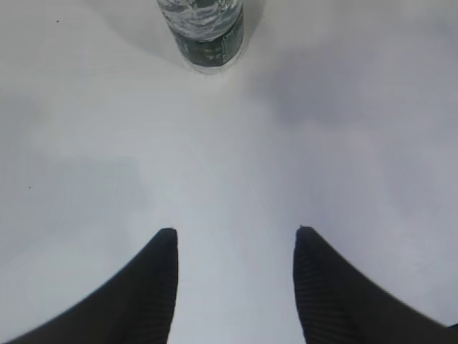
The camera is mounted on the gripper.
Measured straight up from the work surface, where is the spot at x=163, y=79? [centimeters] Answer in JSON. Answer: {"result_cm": 0}
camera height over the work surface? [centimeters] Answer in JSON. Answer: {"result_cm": 32}
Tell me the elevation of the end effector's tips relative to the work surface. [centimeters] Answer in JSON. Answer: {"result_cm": 20}
